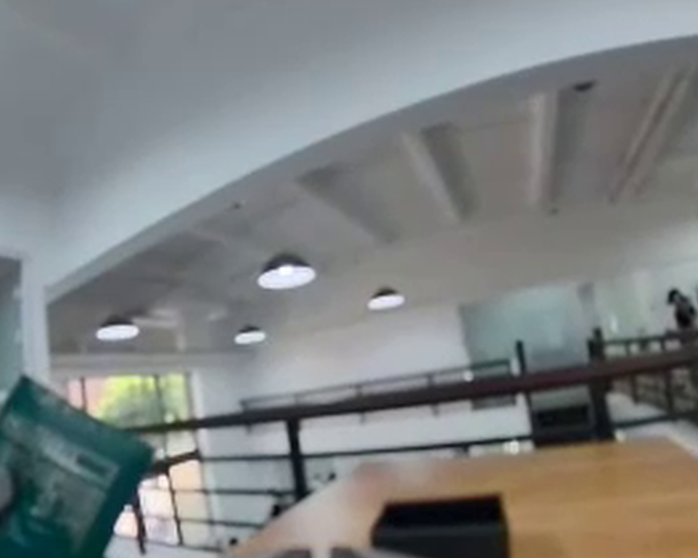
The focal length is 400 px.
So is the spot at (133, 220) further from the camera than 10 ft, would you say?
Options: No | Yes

No

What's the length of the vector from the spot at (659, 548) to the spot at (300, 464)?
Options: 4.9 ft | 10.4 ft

4.9 ft

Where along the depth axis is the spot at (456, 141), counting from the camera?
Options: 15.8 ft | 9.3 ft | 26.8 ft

15.8 ft

